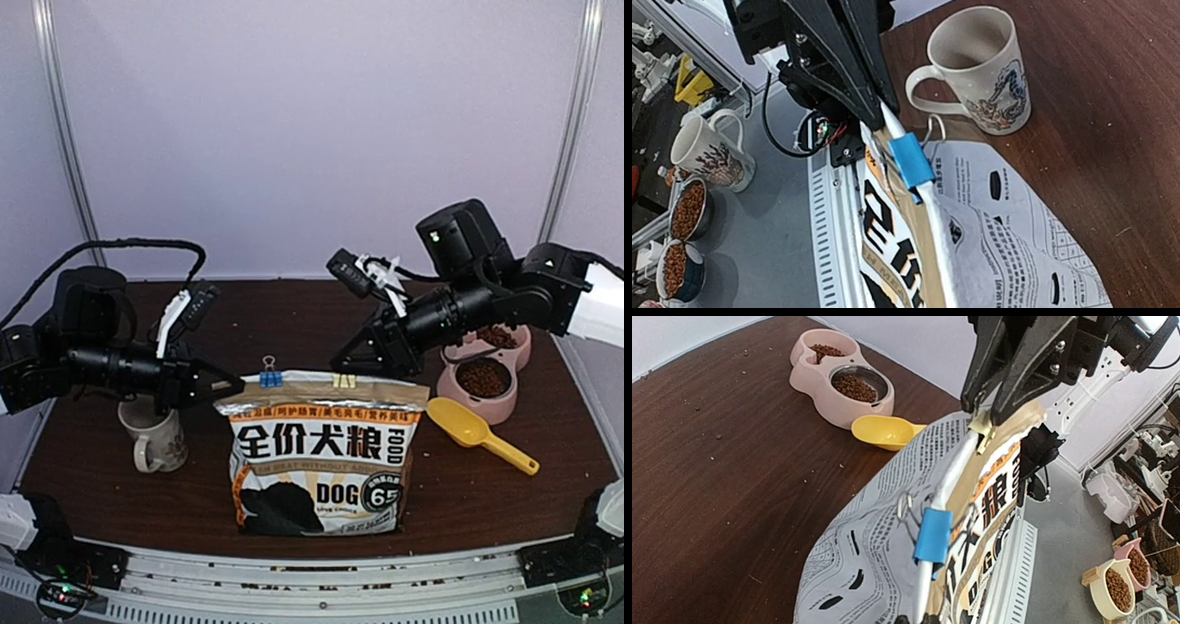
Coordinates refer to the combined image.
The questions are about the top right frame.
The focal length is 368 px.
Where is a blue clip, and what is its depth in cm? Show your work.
Location: (910, 161)
Edges: (899, 174), (927, 161)
Size in pixels = sqrt((927 - 899)**2 + (174 - 161)**2) = 31 px
Physical size ~ 1.2 cm
Depth = focal length * physical size / size in pixels = 368 * 1.2 / 31 = 14.2 cm
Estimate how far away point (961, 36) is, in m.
0.397
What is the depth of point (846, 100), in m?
0.178
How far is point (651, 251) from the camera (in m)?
0.587
